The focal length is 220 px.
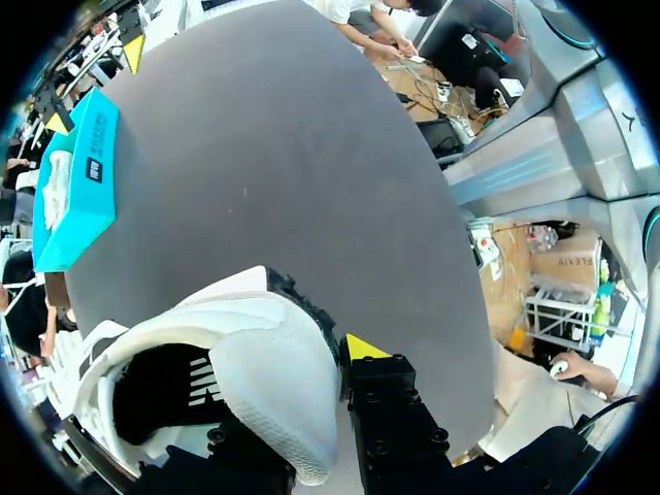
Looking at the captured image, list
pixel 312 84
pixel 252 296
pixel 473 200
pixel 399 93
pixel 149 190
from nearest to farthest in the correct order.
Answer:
1. pixel 252 296
2. pixel 149 190
3. pixel 312 84
4. pixel 473 200
5. pixel 399 93

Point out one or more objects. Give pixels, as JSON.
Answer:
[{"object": "white sneaker", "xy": [270, 356]}]

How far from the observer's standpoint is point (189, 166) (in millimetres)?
312

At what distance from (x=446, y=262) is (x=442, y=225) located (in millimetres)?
68

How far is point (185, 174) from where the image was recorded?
31.1cm

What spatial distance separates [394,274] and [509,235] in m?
1.61

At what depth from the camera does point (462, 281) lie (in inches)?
14.28

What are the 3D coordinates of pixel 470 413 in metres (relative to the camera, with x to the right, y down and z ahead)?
(0.376, 0.425, 0.364)

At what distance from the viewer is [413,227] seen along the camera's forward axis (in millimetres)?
353

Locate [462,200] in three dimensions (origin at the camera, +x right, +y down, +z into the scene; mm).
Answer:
(474, -183, 653)

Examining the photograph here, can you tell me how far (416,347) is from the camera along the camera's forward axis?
347 mm

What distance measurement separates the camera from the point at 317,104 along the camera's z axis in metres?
0.34

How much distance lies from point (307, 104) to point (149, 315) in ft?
1.62

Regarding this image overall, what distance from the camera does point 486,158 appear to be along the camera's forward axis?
1.639 feet

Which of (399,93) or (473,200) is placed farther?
(399,93)

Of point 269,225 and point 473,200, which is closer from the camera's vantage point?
point 269,225

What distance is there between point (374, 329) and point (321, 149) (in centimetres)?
31.5

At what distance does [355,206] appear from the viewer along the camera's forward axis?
34.3 centimetres
